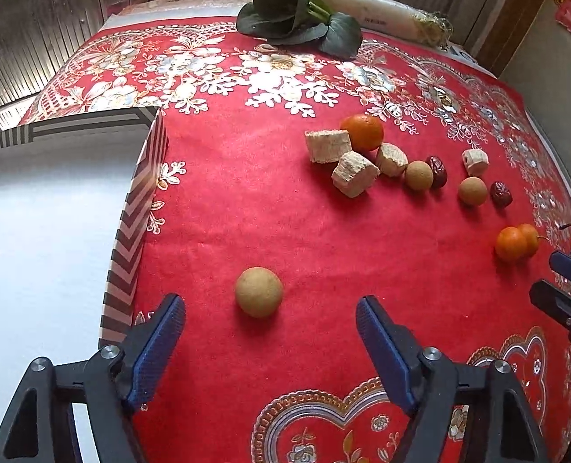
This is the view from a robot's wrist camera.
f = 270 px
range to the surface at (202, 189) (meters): 0.168
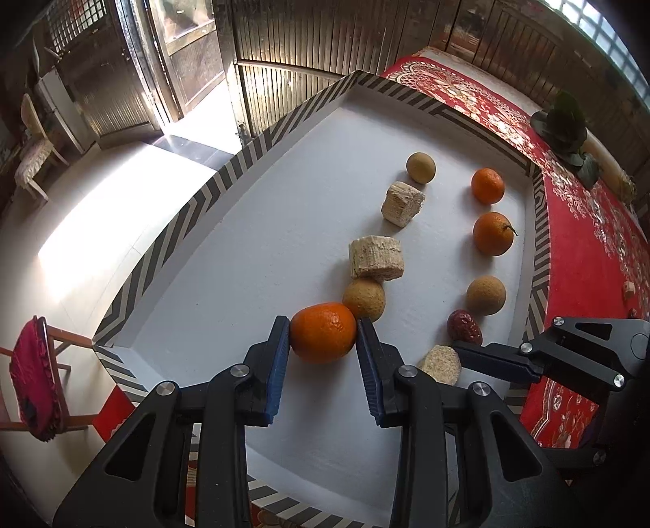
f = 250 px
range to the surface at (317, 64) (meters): 0.637
